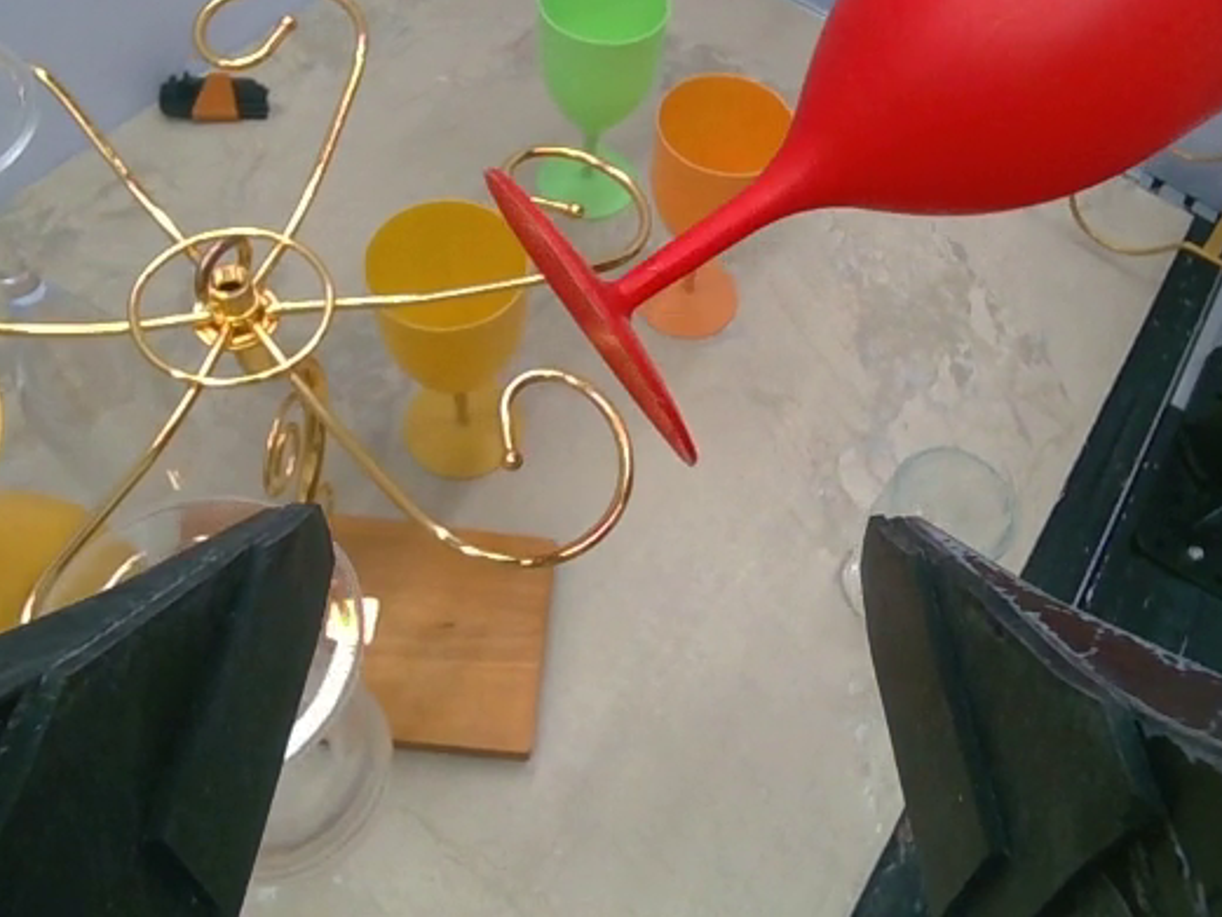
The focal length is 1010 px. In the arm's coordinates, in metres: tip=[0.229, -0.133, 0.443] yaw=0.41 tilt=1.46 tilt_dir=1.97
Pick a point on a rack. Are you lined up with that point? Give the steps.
Rack: at (233, 294)
Going straight down, the gripper lands at: (546, 908)
Offset right in the image ≈ -0.100 m
Offset up in the image ≈ 0.114 m
Image right, in the arm's axes = (cos(yaw), sin(yaw)) = (cos(0.41), sin(0.41)) = (0.917, 0.399)
Image up, in the arm's axes = (-sin(yaw), cos(yaw)) = (-0.399, 0.917)
Move = offset right × image right + offset up × image up = -0.100 × (0.917, 0.399) + 0.114 × (-0.399, 0.917) = (-0.137, 0.065) m
Goal = tip + move = (0.229, -0.133) + (-0.137, 0.065) = (0.092, -0.068) m
Length of the move = √((-0.137)² + 0.065²) = 0.152 m
Lined up (within 0.02 m)? 0.152 ≥ 0.02, so no
